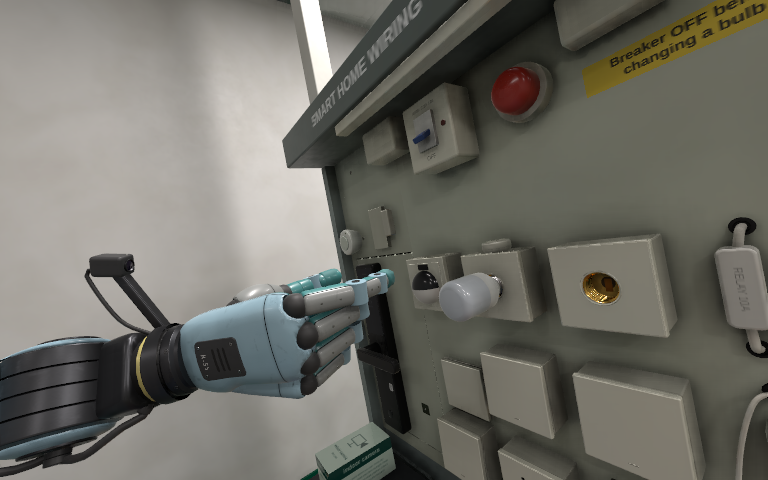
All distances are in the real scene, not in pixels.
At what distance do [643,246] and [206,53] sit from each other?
1982 millimetres

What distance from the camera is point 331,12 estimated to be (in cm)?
198.6

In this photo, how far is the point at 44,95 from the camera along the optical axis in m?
1.194

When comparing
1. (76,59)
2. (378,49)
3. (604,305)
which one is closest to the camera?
(604,305)

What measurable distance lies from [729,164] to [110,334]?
1.765 m

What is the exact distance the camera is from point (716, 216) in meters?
0.253

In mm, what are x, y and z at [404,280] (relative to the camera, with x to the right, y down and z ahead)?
(41, 81, 603)

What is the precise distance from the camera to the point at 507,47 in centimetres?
37.1

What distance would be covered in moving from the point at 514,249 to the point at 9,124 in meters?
1.803

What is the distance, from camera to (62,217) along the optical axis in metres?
1.185

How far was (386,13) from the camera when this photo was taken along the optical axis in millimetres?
367

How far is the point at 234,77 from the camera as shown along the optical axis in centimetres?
162.2

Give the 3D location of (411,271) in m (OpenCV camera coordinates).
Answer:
(0.046, 0.053, 0.508)

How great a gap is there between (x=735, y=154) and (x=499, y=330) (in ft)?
1.003

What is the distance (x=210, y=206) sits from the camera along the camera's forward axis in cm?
148.6

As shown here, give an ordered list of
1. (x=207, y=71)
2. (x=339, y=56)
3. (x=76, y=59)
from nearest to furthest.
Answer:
(x=76, y=59) < (x=207, y=71) < (x=339, y=56)

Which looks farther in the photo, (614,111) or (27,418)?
(614,111)

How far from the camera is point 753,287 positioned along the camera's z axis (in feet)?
0.761

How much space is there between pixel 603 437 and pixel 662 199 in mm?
243

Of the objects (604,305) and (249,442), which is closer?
(604,305)

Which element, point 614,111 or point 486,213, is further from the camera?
point 486,213

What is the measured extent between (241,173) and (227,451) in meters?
1.357

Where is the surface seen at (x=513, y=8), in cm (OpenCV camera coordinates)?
(13.4, -24.0, 31.1)
